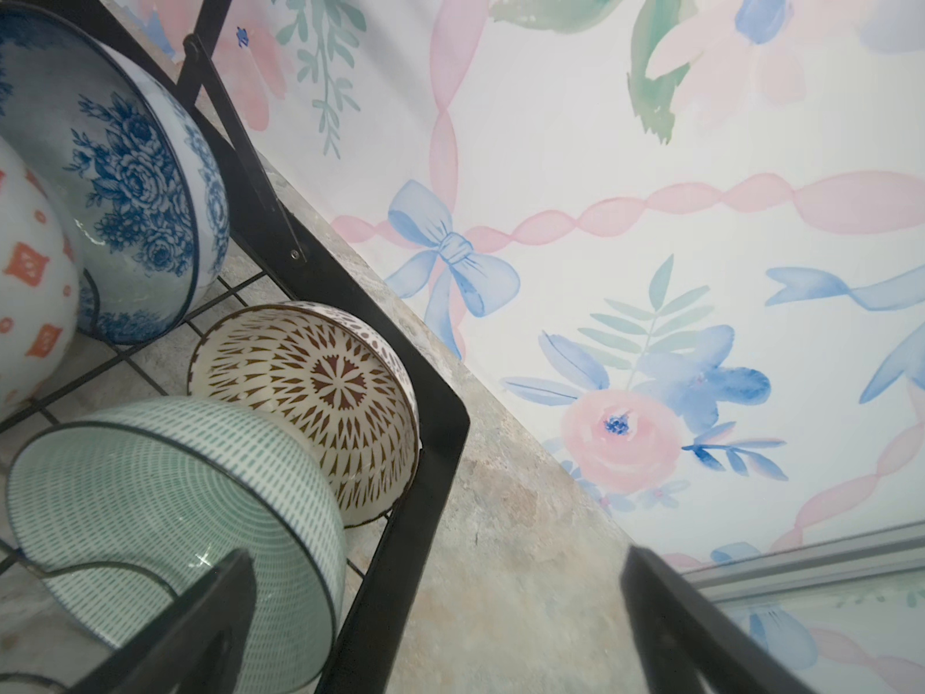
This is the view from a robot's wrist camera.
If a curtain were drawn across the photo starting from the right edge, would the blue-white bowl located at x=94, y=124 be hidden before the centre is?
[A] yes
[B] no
B

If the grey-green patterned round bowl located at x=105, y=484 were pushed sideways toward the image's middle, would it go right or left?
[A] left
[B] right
B

